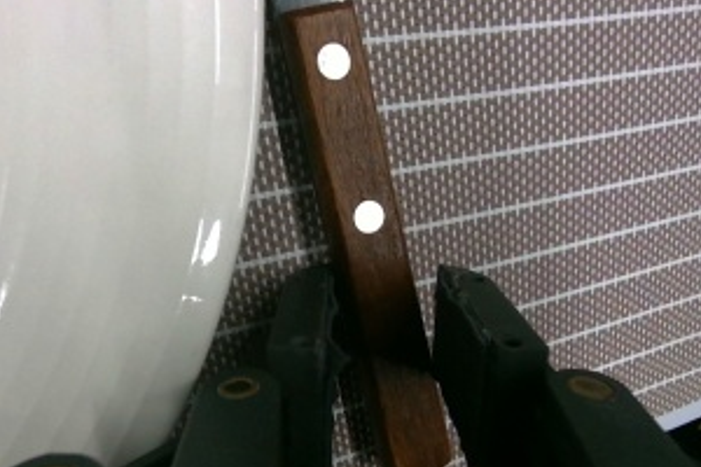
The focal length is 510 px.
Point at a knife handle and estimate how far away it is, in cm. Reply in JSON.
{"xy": [321, 33], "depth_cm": 7.6}
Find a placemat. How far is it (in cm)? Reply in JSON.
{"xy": [597, 120], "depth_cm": 11.9}
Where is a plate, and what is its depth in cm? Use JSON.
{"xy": [54, 117], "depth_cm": 5.8}
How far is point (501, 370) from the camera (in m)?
0.07
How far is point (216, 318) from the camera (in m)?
0.06
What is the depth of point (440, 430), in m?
0.10
